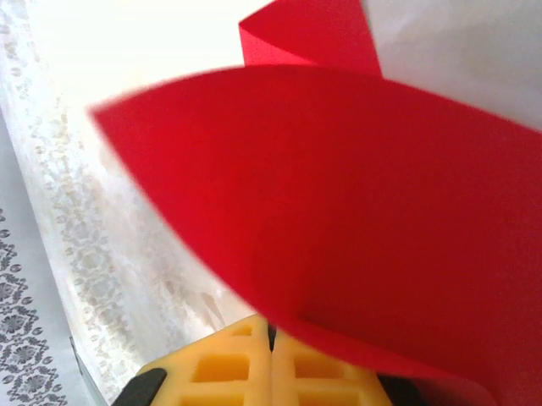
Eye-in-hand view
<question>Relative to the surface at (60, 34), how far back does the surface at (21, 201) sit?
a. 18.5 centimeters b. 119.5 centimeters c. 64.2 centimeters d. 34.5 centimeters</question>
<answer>d</answer>
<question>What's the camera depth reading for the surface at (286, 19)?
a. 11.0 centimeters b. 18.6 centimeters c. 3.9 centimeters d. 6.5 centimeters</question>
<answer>d</answer>
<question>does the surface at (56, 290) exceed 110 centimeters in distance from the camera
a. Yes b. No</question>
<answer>b</answer>
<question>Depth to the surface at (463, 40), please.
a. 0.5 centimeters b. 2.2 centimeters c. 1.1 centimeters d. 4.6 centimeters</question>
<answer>d</answer>
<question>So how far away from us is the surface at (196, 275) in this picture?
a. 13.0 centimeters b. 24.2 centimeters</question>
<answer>a</answer>
